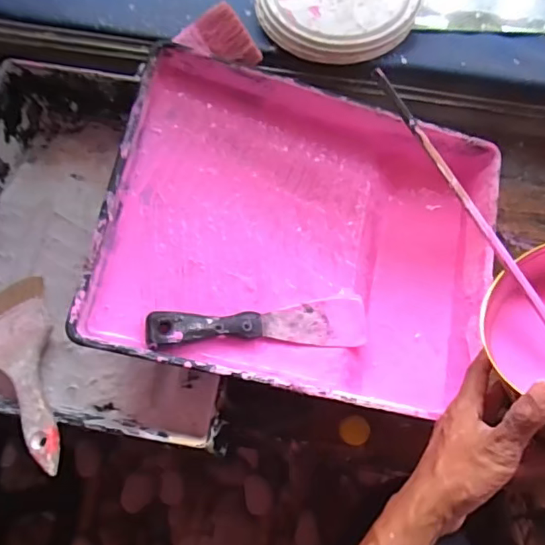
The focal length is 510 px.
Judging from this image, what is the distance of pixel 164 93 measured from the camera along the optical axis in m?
0.48

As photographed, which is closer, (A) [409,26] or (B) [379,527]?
(B) [379,527]

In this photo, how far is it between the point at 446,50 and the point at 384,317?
31.3cm

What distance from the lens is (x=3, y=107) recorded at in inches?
20.91

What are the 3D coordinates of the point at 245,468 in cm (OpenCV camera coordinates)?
(-6.3, 46.3, 120.8)

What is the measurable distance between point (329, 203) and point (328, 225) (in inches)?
0.93

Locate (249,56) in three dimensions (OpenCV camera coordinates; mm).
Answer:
(-26, -240, 569)

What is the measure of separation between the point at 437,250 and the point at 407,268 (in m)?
0.04

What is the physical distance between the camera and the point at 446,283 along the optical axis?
530mm

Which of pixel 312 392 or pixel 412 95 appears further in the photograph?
pixel 412 95

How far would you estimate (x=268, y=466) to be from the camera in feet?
3.94

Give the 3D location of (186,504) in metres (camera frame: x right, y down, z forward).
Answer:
(-0.201, 0.545, 1.205)

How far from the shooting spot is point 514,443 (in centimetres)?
33.7

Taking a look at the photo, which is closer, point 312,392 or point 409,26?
point 312,392

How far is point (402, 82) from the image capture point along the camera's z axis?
0.57 metres

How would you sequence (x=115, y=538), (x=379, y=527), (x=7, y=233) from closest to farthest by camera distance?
(x=379, y=527) < (x=7, y=233) < (x=115, y=538)

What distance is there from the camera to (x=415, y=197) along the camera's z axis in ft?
1.83

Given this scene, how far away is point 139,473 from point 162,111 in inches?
39.83

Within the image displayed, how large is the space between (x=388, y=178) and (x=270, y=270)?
0.18 metres

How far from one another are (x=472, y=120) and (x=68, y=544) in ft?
4.19

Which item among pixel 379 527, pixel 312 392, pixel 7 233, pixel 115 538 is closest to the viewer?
pixel 379 527

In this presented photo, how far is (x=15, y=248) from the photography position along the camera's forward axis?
0.54 m

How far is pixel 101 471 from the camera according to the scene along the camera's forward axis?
4.077 ft
